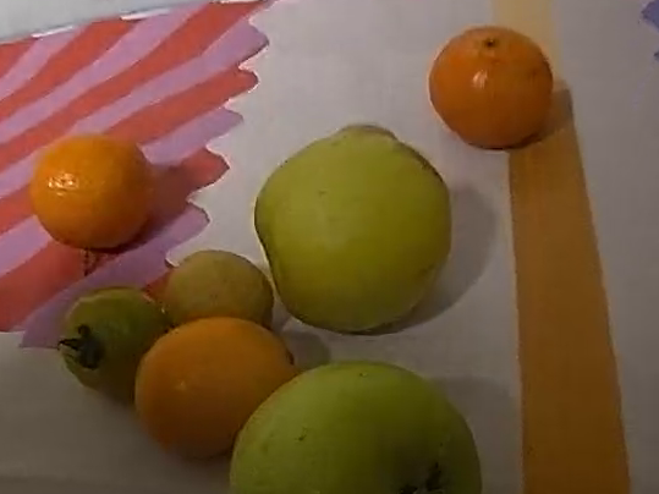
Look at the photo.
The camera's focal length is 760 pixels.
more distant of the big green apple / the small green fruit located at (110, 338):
the small green fruit
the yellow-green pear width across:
4.7 centimetres
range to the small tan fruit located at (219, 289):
18.9 centimetres
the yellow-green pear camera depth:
17.3 centimetres
